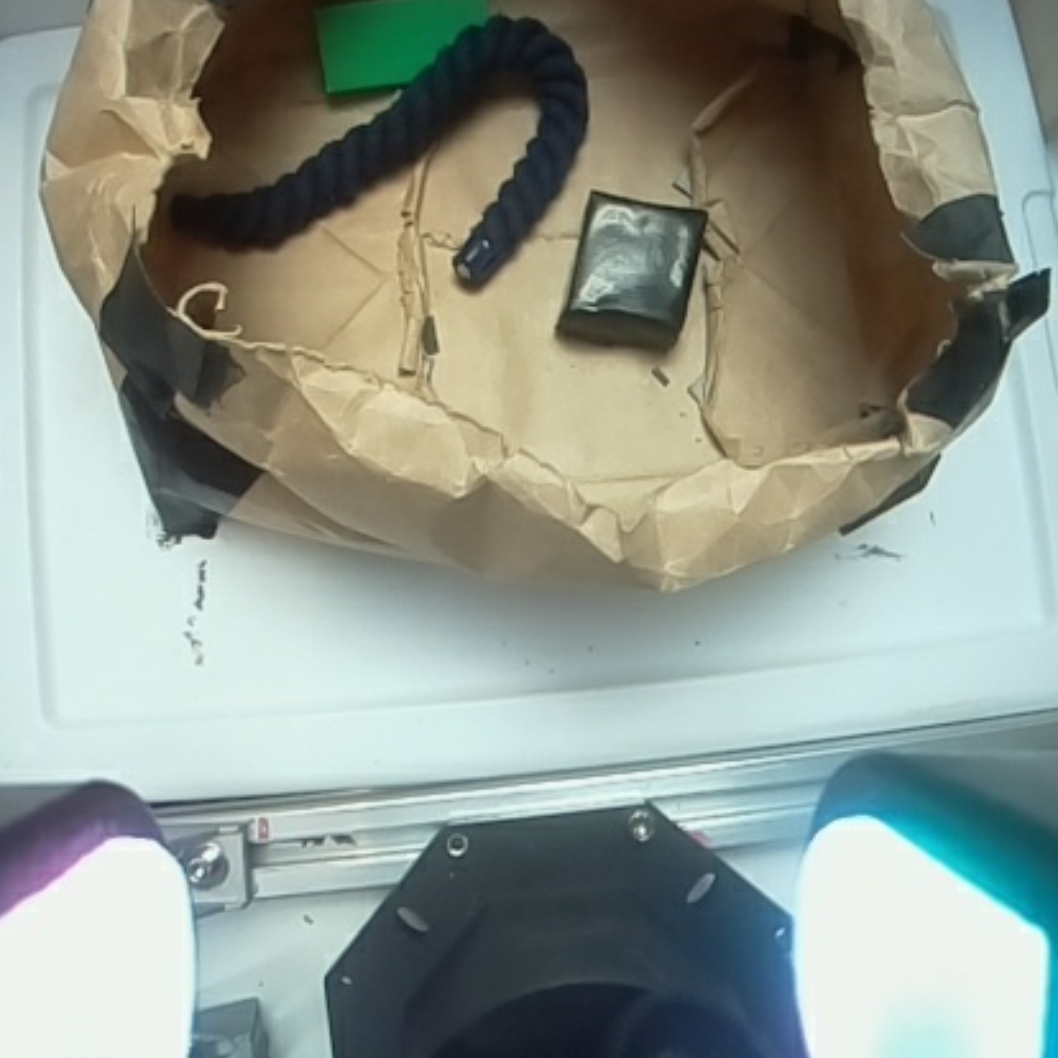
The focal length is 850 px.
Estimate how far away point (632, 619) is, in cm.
29.2
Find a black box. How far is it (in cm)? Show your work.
Location: (632, 264)
Opposite edges: (615, 346), (647, 202)
Apparent size = √((647 - 615)² + (346 - 202)²) = 148 px
Physical size ≈ 5.0 cm
Distance from the camera = focal length × physical size / apparent size = 850 × 5.0 / 148 = 28.7 cm
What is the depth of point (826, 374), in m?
0.298
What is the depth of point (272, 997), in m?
0.285
